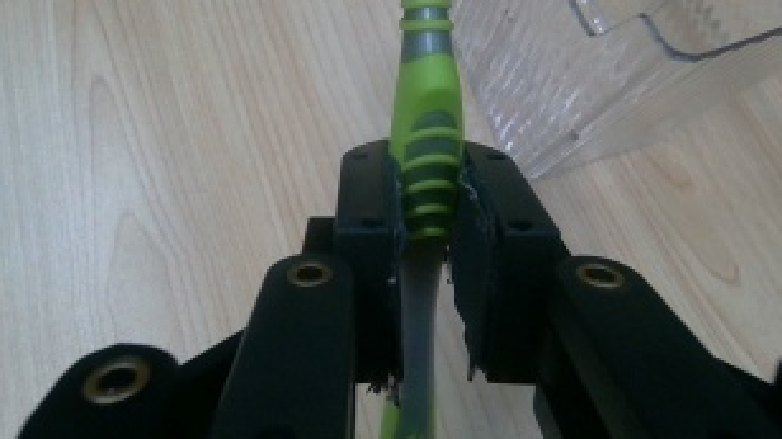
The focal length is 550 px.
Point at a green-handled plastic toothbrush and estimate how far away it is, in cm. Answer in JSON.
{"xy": [425, 123], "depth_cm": 9.4}
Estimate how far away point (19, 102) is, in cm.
21.7
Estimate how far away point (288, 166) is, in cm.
22.0
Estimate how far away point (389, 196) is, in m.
0.086
